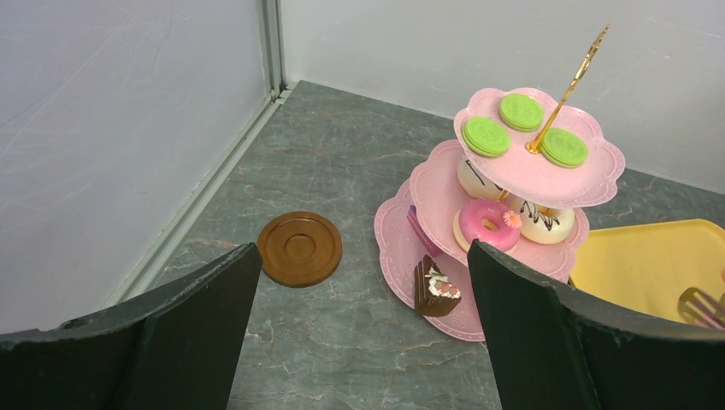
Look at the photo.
- Turned upside down by a half turn, would the image show the pink donut at 488,224 in its right half?
1: no 2: yes
- 1
- If the chocolate cake wedge at 436,286 were pushed farther away from the gripper in the camera view, which side of the gripper would it end up on, right or left?
1: left 2: right
- 2
- Cropping slivers off the image's lower edge, which object is lost sooner, the pink donut at 488,224 or the chocolate cake wedge at 436,286?
1: the pink donut 2: the chocolate cake wedge
- 2
- If the gripper pushed the chocolate cake wedge at 436,286 sideways away from itself, which way would the chocolate cake wedge at 436,286 slide, left or right, from the camera's view?
1: left 2: right
- 2
